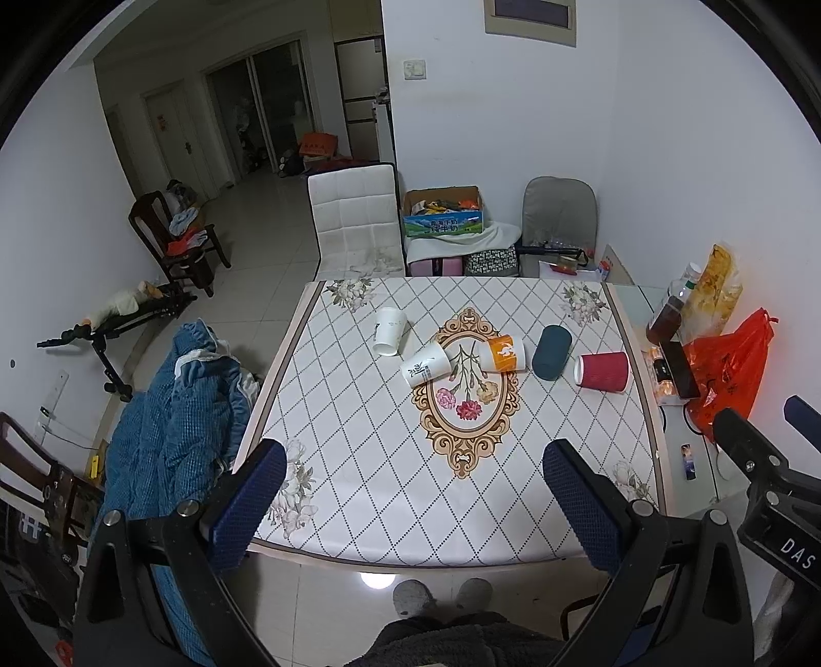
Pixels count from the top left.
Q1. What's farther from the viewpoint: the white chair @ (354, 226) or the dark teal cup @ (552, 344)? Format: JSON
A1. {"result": "white chair"}

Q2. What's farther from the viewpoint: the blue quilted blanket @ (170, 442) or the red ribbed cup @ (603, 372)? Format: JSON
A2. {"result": "blue quilted blanket"}

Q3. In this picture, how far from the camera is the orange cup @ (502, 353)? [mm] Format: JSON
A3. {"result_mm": 589}

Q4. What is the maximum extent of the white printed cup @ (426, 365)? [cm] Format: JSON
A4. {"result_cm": 9.2}

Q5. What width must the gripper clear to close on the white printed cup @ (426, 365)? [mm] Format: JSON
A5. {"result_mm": 64}

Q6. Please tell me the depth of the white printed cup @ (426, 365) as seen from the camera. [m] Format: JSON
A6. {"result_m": 0.594}

